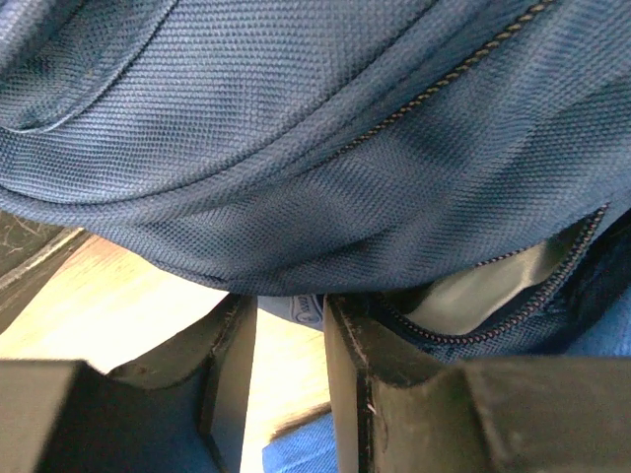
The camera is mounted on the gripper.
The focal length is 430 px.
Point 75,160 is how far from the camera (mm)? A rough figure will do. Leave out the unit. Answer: 86
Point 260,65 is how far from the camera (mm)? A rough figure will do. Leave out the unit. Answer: 68
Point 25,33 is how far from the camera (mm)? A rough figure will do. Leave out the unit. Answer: 66
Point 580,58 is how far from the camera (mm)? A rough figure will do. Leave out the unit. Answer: 70
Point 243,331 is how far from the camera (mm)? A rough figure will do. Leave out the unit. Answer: 107
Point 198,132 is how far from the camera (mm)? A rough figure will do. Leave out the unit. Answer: 76
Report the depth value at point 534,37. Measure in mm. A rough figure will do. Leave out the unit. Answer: 66
